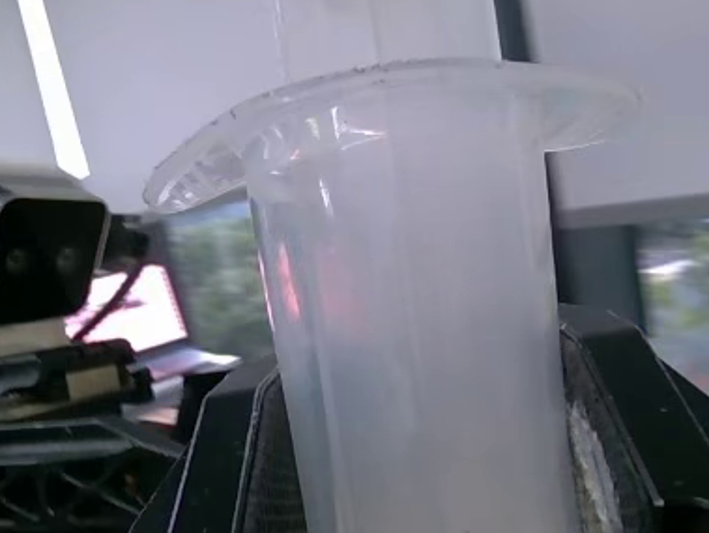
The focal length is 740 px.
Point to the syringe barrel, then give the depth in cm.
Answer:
[423, 436], 7.5 cm

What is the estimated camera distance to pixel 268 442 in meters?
0.08

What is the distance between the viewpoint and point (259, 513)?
67 millimetres

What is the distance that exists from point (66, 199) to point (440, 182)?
0.16 metres

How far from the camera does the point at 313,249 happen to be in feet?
0.25

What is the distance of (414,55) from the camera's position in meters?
0.08

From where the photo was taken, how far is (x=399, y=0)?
0.273 ft

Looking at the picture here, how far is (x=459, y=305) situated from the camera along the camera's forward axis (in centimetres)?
7.6

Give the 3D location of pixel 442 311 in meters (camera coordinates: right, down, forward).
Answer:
(0.009, 0.005, 0.075)

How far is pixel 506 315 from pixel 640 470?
0.86 inches

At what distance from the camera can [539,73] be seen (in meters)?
0.08

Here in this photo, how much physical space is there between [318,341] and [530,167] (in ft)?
0.10

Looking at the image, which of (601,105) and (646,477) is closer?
(646,477)

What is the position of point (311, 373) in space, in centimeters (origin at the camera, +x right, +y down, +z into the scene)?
(-0.5, 1.1, 7.8)

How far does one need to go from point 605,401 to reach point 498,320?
1.4 centimetres

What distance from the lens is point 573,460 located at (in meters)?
0.08
